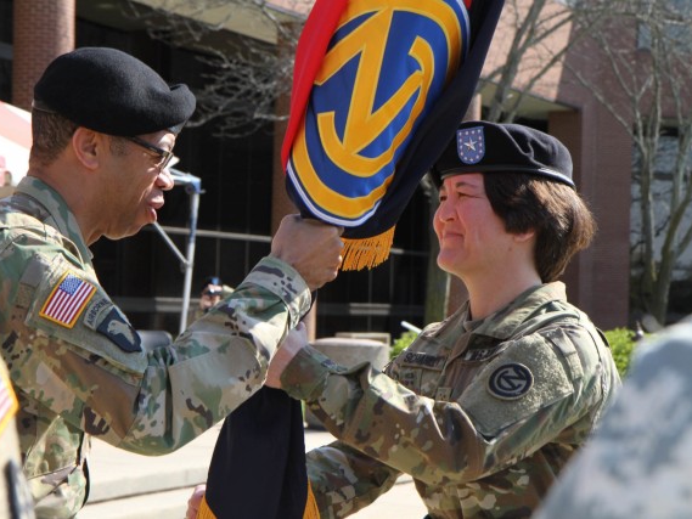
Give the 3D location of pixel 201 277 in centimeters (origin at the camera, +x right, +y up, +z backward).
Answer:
(-299, -38, -2491)

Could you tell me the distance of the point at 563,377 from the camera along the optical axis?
8.92ft

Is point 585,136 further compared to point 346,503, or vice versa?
point 585,136

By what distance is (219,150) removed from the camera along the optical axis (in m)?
25.6

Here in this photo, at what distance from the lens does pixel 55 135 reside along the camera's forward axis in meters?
2.67

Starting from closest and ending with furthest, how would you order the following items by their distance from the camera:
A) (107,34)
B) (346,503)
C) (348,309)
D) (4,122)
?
(346,503) < (4,122) < (107,34) < (348,309)

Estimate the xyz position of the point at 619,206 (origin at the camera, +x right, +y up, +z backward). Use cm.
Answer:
(718, 140, -3171)

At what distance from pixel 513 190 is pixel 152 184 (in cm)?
92

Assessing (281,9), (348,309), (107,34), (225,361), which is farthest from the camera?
(348,309)

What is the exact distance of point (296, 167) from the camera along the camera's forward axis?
2829 millimetres

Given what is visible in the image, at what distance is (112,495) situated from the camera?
8.52m

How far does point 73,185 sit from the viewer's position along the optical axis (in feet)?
8.77

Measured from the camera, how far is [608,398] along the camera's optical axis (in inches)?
113

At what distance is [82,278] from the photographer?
236 centimetres

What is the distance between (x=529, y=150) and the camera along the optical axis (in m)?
3.09

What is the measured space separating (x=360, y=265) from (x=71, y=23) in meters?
15.0

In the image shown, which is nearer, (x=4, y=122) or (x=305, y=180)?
(x=305, y=180)

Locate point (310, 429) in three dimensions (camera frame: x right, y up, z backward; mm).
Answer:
(-375, -1808, -12818)

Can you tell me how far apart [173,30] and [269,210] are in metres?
5.17

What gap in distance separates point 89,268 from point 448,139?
0.89 m

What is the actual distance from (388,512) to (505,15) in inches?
608

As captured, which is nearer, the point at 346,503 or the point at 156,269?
the point at 346,503

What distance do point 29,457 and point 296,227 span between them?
2.46 feet
